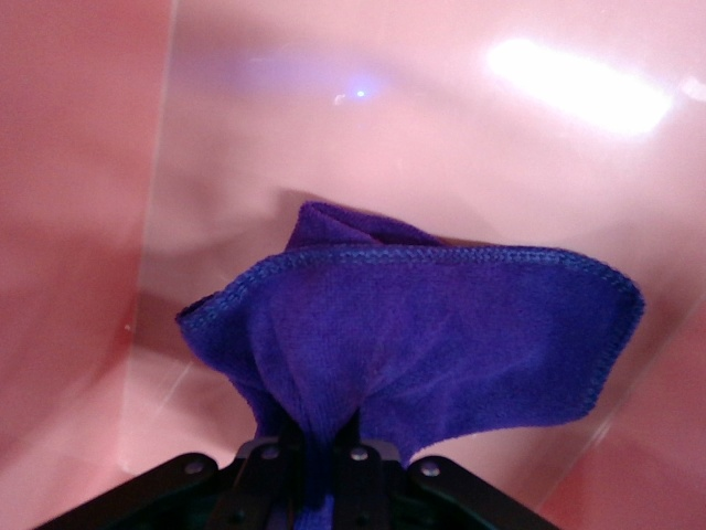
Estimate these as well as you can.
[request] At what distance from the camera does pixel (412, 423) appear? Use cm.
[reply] 16.3
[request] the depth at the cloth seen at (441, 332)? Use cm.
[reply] 16.1
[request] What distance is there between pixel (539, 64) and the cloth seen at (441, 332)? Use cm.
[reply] 9.7
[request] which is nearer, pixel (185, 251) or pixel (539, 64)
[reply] pixel (539, 64)
